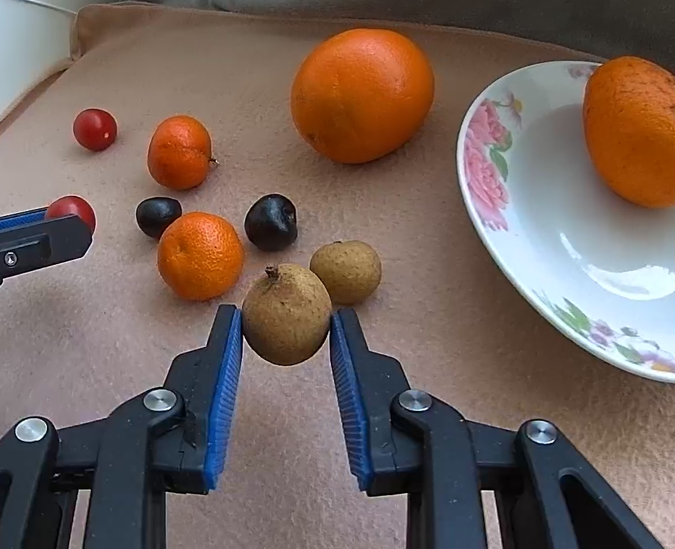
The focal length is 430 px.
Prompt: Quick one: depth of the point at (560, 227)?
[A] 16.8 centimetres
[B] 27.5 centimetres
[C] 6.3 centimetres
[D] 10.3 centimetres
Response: A

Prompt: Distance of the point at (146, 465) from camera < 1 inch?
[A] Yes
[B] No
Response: B

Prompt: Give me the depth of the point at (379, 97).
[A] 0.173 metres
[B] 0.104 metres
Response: A

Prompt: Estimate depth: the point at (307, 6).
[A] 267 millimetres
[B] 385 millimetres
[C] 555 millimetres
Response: A

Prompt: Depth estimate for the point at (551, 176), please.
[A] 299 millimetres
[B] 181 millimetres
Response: B

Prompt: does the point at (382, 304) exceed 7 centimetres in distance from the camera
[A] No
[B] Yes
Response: B

